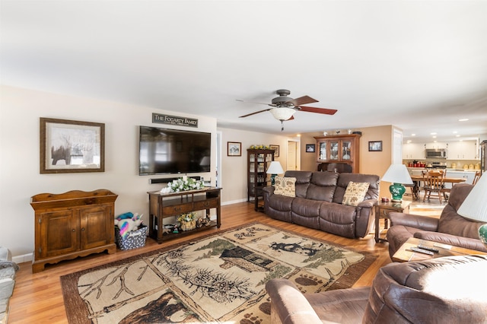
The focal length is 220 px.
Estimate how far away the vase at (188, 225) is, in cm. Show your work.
Endpoints: (180, 226), (196, 225)
Real span ≈ 27.9 cm
Apparent span = √((196 − 180)² + (226 − 225)²) = 16 px
Depth = focal length × real span / apparent span = 220 × 27.9 / 16 = 383.6 cm
